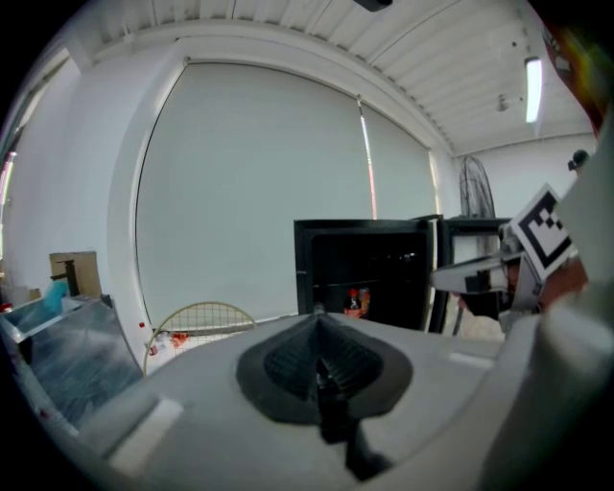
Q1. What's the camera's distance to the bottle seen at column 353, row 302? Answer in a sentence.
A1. The bottle seen at column 353, row 302 is at a depth of 475 millimeters.

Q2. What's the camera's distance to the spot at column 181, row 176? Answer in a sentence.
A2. The spot at column 181, row 176 is at a depth of 654 millimeters.

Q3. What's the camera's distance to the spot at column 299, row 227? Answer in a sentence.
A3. The spot at column 299, row 227 is at a depth of 309 millimeters.

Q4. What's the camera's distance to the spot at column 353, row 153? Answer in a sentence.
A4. The spot at column 353, row 153 is at a depth of 1165 millimeters.

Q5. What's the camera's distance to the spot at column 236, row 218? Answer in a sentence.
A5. The spot at column 236, row 218 is at a depth of 808 millimeters.

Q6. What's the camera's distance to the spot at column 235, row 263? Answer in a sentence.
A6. The spot at column 235, row 263 is at a depth of 813 millimeters.

